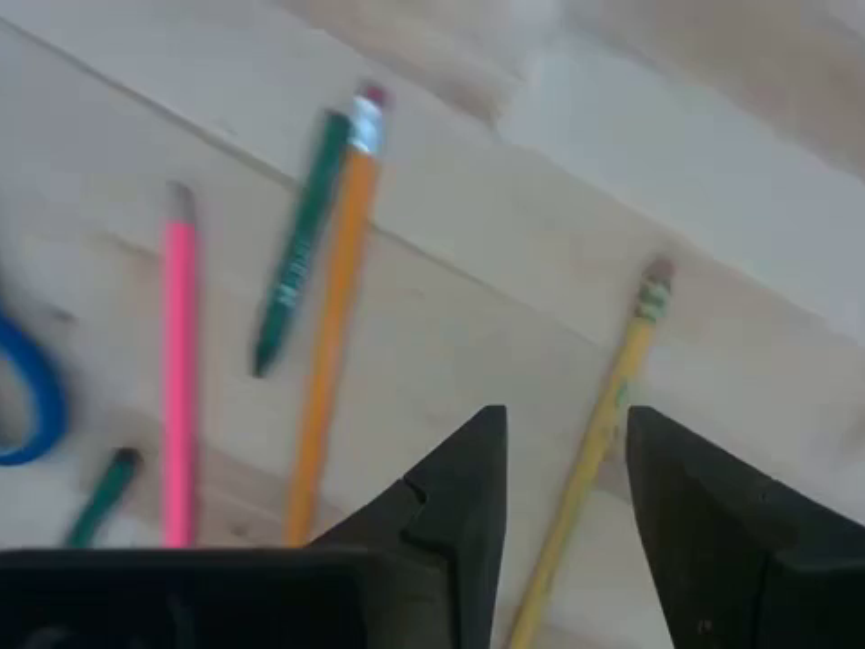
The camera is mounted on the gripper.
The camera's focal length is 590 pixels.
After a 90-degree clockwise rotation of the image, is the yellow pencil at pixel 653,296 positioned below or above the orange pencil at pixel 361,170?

below

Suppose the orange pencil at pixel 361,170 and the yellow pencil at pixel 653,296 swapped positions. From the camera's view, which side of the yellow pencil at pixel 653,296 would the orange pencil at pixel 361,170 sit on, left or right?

right

